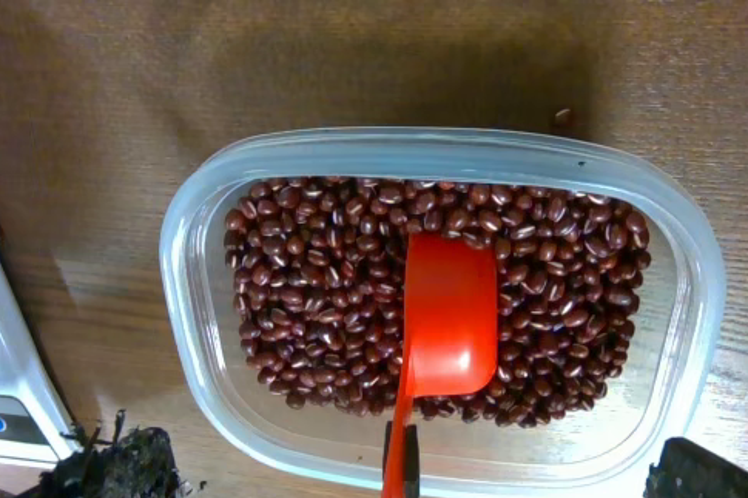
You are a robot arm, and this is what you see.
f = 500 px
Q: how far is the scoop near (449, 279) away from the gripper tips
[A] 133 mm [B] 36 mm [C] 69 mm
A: C
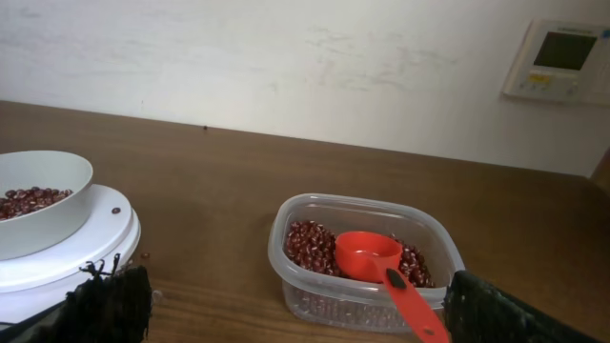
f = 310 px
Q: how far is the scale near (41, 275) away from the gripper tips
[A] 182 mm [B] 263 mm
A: B
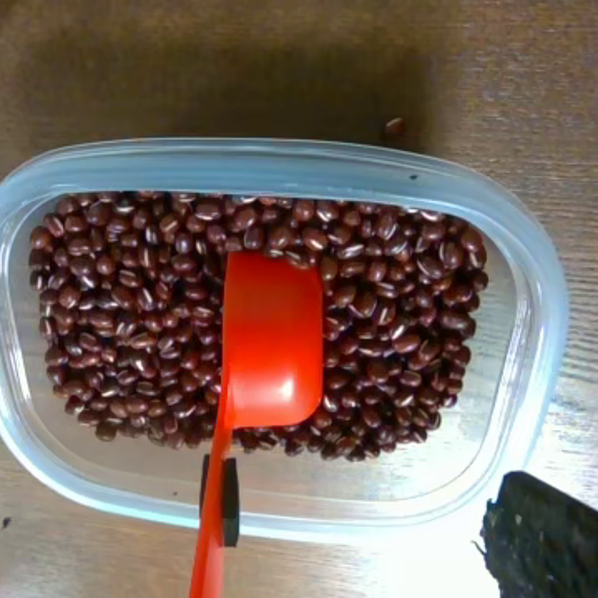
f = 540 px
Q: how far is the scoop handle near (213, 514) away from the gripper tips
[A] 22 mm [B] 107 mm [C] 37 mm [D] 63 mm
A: A
